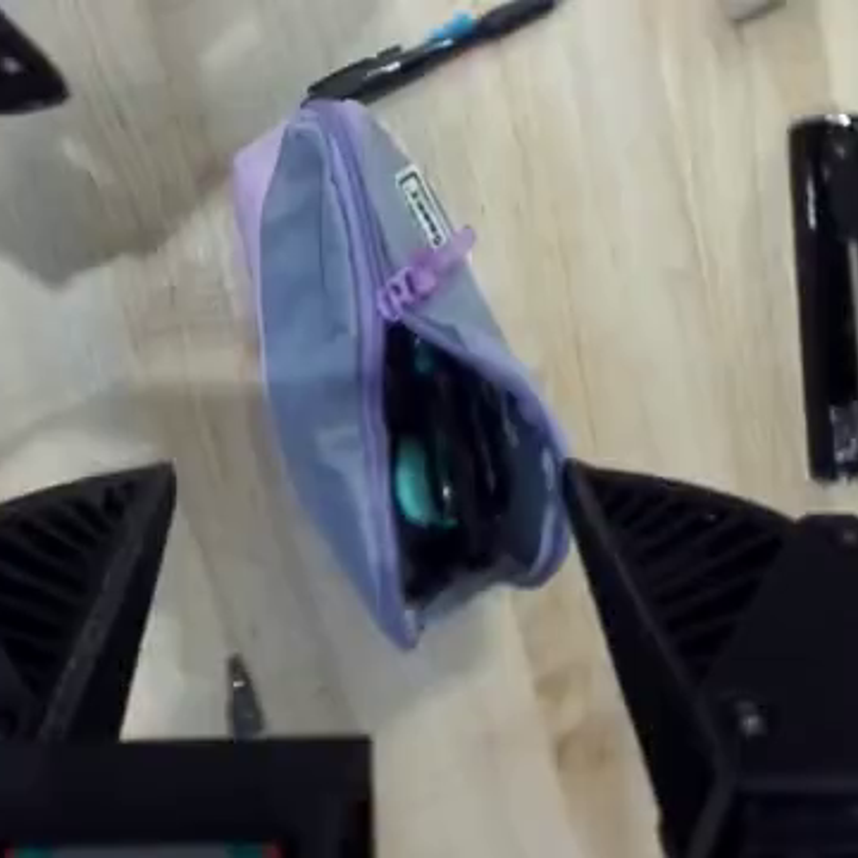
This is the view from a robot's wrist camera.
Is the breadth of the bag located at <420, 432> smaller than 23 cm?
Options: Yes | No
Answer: Yes
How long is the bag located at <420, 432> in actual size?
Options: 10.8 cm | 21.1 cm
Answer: 21.1 cm
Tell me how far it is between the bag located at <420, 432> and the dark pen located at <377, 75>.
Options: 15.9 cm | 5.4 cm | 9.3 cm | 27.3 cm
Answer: 15.9 cm
